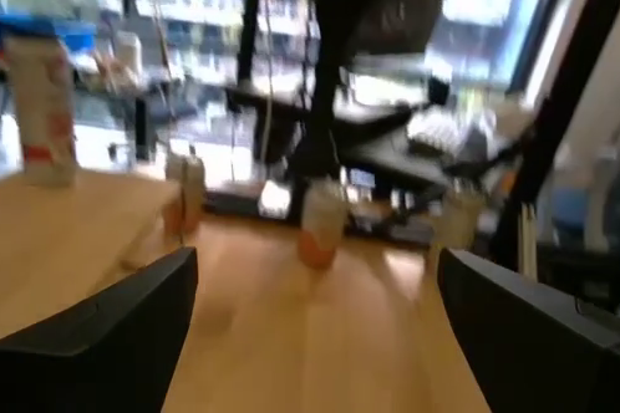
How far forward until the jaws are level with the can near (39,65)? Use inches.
12.4 in
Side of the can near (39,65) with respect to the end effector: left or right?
left
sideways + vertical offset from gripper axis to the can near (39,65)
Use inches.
left: 9.7 in; up: 1.6 in
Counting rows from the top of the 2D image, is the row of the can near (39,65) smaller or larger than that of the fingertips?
smaller
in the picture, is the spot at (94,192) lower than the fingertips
no
